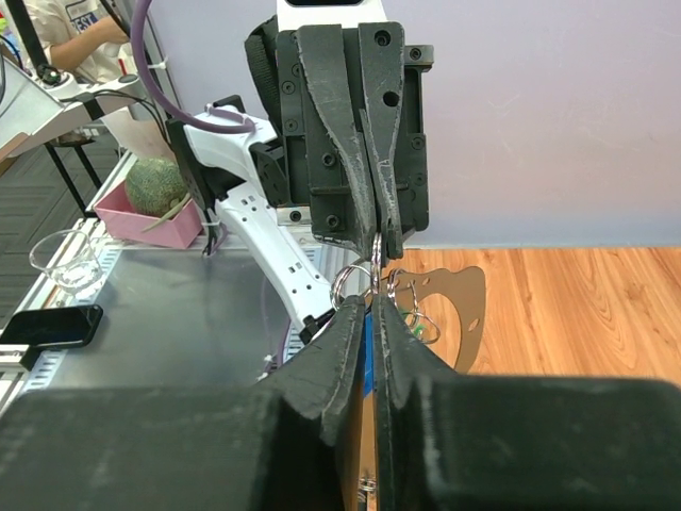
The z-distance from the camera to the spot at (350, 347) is 10.1 centimetres.
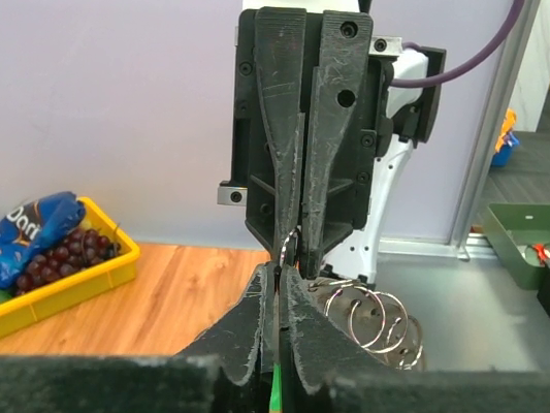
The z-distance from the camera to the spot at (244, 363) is 7.1 centimetres.
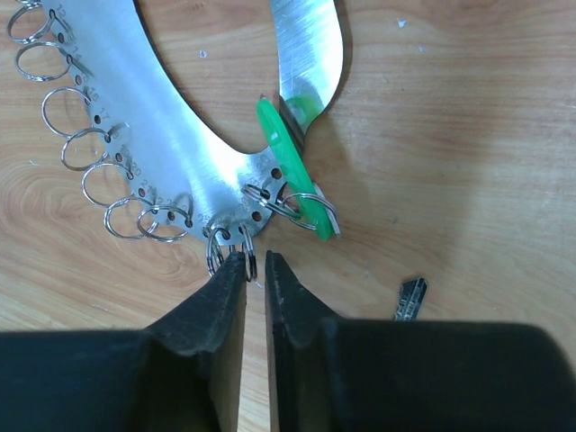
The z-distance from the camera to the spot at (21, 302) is 24.9 centimetres.
